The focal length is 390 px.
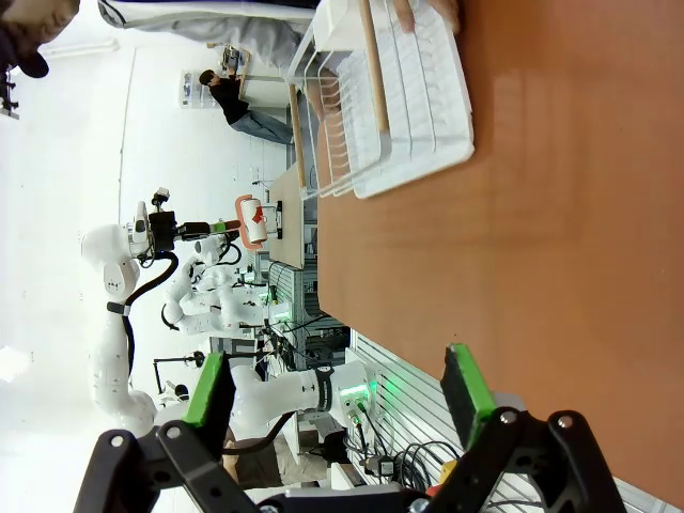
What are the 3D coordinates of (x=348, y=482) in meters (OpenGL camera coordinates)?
(0.021, -0.725, -1.146)

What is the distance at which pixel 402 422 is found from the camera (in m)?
0.875

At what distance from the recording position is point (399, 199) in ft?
2.370

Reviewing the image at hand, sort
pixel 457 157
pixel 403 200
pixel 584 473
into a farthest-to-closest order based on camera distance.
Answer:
pixel 403 200, pixel 457 157, pixel 584 473

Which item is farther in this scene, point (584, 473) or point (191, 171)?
point (191, 171)

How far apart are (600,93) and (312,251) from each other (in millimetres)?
1973

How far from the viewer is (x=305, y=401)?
1.012m

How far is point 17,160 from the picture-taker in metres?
3.361

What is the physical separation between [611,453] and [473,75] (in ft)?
1.665

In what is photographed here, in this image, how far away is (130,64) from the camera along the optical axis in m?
3.837

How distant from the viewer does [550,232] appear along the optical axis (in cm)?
38.1

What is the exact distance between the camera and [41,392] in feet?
11.796

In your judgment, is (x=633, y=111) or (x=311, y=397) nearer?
(x=633, y=111)

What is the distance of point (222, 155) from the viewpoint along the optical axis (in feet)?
14.523

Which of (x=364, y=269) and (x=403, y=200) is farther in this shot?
(x=364, y=269)

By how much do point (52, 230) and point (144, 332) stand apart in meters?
1.683

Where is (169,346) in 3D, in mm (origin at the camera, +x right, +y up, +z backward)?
(-2068, -987, -4237)

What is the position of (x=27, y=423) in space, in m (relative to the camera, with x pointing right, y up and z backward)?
(-4.089, -2.070, -3.485)

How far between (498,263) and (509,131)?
0.168m

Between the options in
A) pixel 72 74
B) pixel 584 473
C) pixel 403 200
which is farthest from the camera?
pixel 72 74

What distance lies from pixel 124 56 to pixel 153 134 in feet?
3.861

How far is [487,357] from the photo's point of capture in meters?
0.479

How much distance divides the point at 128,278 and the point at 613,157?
2.913 feet
